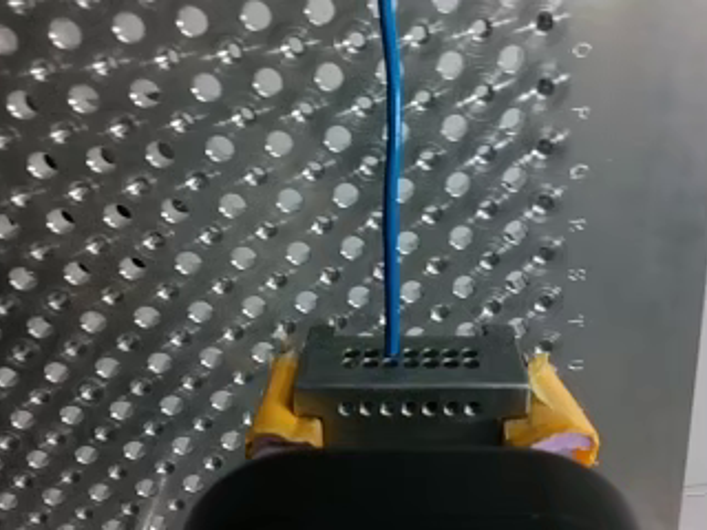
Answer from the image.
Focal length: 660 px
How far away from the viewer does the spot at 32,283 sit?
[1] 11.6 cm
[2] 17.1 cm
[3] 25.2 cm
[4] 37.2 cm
[3]
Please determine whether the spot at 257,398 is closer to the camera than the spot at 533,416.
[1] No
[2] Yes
[1]
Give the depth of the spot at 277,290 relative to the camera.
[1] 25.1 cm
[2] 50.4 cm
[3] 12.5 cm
[1]
